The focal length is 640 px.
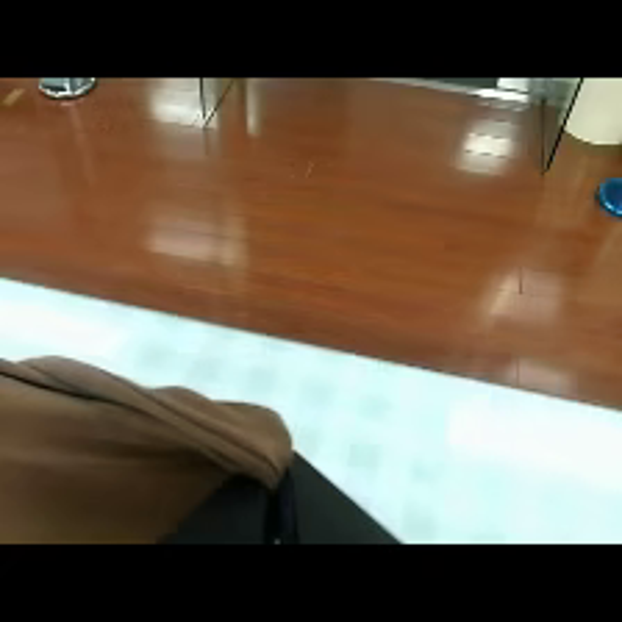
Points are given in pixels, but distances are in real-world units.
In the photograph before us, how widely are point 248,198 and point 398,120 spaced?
0.374 meters

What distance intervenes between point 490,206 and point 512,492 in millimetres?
536

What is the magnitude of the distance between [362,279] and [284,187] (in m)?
0.255

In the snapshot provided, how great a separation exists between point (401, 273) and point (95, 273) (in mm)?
471

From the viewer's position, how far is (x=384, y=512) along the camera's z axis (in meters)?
0.732

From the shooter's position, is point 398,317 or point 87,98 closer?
point 398,317

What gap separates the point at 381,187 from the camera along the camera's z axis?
3.653 ft

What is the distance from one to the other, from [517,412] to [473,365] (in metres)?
0.090

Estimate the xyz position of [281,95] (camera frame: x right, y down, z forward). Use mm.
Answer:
(24, -513, 1307)

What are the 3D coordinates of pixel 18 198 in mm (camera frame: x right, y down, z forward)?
(-434, -253, 1097)

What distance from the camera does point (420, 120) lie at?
124.7 centimetres

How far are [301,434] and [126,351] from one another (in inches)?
10.84

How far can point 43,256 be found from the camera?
100.7 centimetres

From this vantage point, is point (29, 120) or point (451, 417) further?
point (29, 120)

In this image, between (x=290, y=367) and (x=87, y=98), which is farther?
(x=87, y=98)

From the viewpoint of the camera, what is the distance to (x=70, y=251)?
1.014 m

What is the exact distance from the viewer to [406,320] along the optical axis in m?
0.919

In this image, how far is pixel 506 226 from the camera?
3.440ft

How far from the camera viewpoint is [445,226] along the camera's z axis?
41.30 inches

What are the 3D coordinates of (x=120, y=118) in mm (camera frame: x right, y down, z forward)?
(-294, -449, 1256)

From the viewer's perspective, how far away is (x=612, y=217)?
3.483 feet
